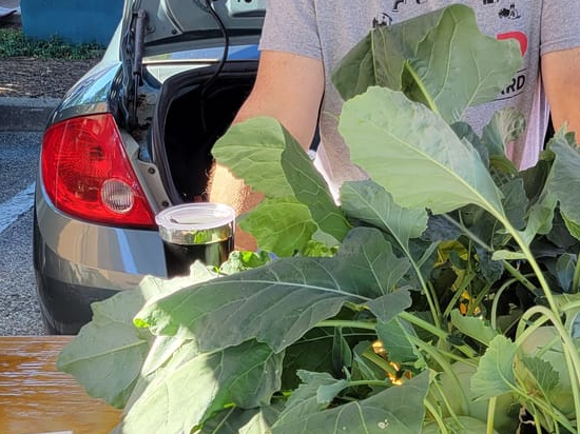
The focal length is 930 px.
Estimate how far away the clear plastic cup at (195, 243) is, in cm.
159.3
